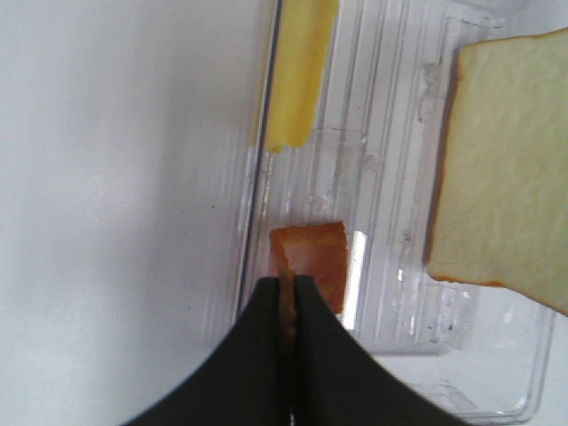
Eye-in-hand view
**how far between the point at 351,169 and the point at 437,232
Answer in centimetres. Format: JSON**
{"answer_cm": 5}

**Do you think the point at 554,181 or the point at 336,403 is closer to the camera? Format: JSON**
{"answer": "point at 336,403"}

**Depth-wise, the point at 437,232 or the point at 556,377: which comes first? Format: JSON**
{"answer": "point at 437,232"}

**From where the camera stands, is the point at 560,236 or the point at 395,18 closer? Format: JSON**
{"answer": "point at 560,236"}

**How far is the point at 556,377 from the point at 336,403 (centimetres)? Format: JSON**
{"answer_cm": 25}

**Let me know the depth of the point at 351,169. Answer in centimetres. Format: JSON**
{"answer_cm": 20}

